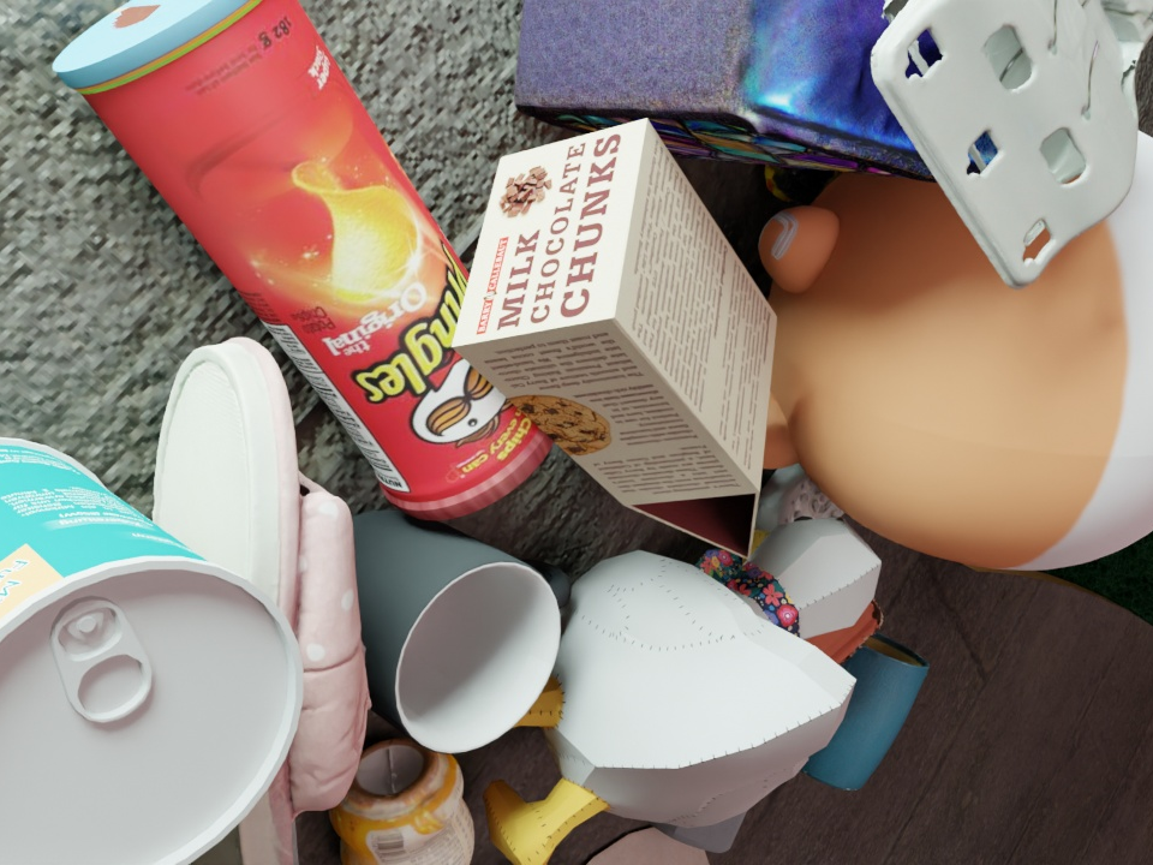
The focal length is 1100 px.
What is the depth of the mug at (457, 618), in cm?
50.1
